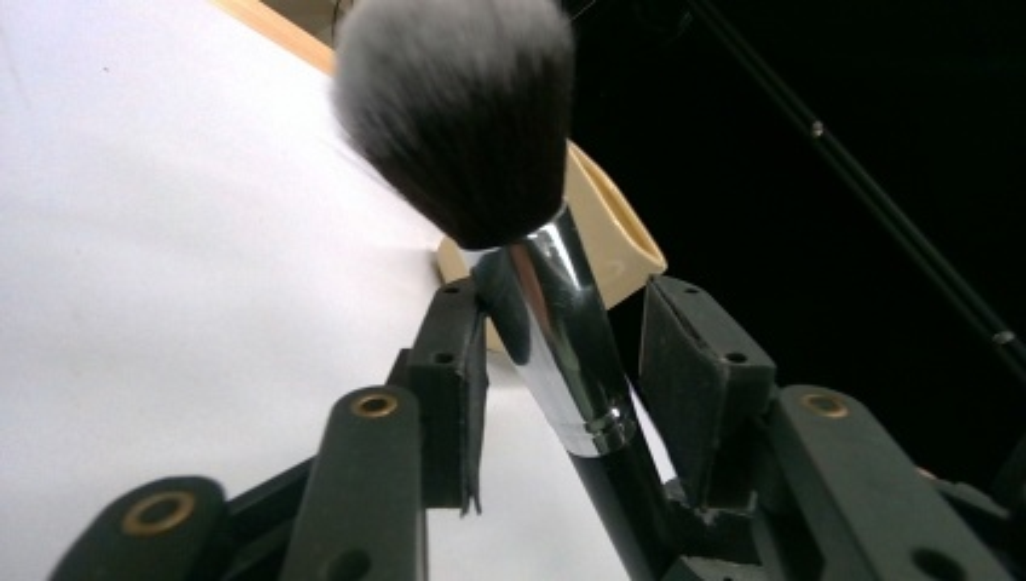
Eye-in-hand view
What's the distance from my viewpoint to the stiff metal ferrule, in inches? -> Around 3.2 inches
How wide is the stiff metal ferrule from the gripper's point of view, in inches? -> Around 0.7 inches
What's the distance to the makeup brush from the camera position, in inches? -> Around 2.6 inches
